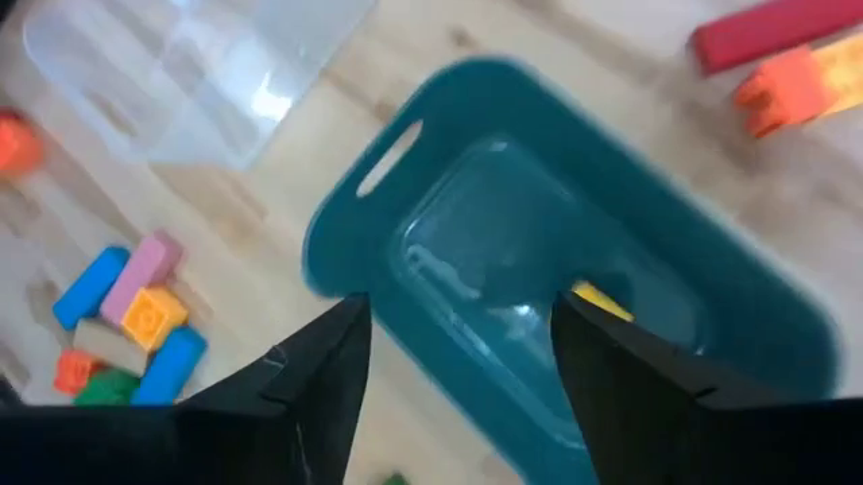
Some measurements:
Q1. For a loop over y counting up from 0 in top-left-origin pixel coordinates, which is reached first, the red bar at [784, 24] or the orange-yellow block at [157, 314]?
A1. The red bar.

Q2. After flipping this image so top swaps with bottom, is the red bar at [784, 24] on the right or left?
A2. Right.

Q3. Suppose the red bar at [784, 24] gets bumped rightward in the photo. Does that move it toward the centre?
A3. No.

